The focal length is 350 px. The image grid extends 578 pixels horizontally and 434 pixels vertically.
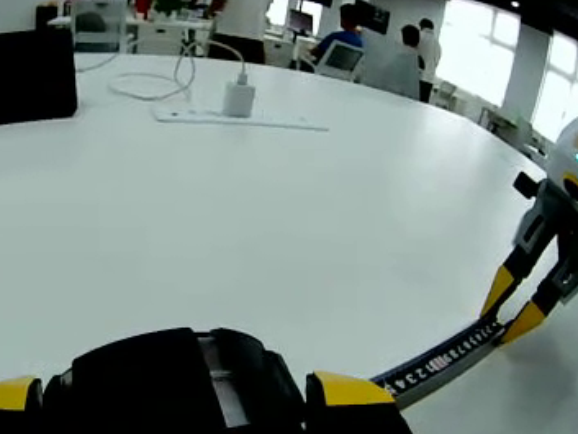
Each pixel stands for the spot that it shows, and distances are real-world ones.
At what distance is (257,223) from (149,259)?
10.2 cm

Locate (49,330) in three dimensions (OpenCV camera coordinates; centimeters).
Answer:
(-12.5, 6.4, 14.9)

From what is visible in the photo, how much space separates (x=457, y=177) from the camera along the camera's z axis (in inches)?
23.08

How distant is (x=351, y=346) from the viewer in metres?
0.211

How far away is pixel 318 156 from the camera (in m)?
0.461

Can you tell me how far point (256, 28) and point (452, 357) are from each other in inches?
101.67

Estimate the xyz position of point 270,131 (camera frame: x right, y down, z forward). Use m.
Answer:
(-0.023, -0.121, 0.492)

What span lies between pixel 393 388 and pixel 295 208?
0.192 metres

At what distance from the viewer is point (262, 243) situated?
0.893ft

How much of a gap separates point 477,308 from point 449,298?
3.5 centimetres

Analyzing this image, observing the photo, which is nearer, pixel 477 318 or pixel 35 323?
pixel 35 323

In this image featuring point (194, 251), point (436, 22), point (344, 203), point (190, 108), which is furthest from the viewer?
point (436, 22)

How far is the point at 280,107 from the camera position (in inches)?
24.59

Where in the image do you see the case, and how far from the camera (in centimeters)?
(172, 418), 6.6 centimeters

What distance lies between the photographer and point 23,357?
5.08 inches

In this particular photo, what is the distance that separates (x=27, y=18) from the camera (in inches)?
119.04

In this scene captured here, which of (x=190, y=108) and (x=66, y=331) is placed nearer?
(x=66, y=331)

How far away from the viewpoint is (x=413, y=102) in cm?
124.3
